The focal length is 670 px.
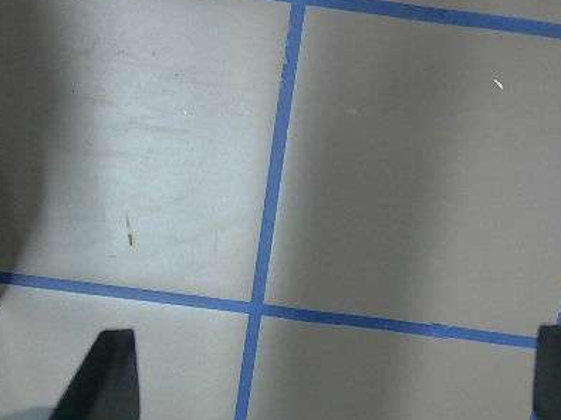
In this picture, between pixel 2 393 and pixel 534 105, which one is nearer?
pixel 534 105

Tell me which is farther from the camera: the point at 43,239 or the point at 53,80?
the point at 43,239

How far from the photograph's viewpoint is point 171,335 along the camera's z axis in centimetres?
54.0

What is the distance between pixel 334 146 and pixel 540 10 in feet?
0.556

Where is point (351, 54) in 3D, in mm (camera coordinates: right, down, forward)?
(50, -109, 462)

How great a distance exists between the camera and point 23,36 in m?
0.458

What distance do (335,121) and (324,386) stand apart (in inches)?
8.75

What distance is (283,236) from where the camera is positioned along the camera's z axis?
0.510 metres

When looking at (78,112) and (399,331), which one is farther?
(399,331)

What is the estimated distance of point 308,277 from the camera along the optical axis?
0.521m

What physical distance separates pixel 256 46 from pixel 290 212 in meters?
0.126

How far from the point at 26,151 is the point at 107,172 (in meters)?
0.060

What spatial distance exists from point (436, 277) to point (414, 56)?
0.173m

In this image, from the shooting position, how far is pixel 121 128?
1.580ft

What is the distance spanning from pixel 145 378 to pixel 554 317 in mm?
332

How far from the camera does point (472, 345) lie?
1.764 ft

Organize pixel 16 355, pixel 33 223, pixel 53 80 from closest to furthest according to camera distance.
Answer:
pixel 53 80, pixel 33 223, pixel 16 355

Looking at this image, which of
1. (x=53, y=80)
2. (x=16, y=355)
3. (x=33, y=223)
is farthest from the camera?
(x=16, y=355)

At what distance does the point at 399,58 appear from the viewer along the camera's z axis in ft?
1.517

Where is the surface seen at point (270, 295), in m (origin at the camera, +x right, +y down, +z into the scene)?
(-0.008, 0.068, 0.527)

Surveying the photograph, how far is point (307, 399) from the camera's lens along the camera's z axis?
557mm

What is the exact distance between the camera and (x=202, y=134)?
0.483m

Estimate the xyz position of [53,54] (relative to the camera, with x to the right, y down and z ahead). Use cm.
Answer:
(-15.9, -10.9, 46.3)
